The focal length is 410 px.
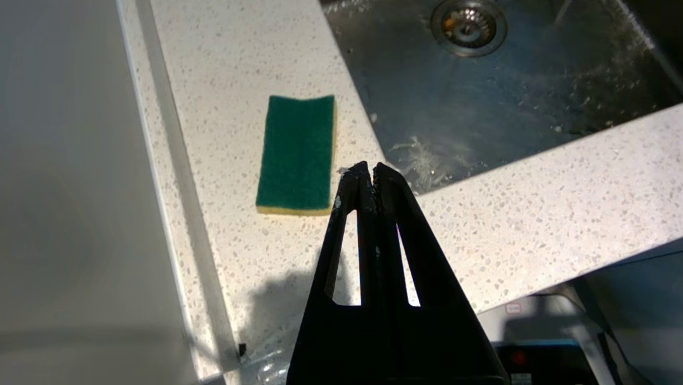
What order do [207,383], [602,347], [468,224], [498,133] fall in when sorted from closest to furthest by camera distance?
[207,383] → [468,224] → [498,133] → [602,347]

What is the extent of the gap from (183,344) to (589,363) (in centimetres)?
105.4

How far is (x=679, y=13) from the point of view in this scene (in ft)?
1.870

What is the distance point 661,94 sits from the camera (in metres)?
0.602

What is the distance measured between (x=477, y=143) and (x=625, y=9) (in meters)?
0.329

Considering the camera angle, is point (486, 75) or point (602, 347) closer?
point (486, 75)

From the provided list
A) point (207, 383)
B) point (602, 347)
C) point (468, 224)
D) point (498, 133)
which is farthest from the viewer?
point (602, 347)

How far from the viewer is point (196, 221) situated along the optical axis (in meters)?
0.298

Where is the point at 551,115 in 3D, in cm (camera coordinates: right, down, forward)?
(30.7, -11.3, 60.0)

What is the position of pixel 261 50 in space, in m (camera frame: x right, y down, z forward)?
(-0.072, -0.127, 0.367)

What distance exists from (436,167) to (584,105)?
0.788ft

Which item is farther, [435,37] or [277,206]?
[435,37]

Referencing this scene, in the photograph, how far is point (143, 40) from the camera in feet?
1.066

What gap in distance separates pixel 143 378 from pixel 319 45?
0.970ft

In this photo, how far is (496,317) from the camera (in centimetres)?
100.6

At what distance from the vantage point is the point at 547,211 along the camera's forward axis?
0.323 metres

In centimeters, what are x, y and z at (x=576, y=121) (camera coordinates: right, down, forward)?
(34.0, -10.3, 59.5)

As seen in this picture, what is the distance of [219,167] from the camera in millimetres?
331

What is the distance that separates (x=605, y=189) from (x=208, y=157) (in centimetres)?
32.2

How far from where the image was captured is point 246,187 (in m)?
0.327

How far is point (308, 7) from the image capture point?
38.6 centimetres

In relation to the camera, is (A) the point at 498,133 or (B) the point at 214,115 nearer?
(B) the point at 214,115
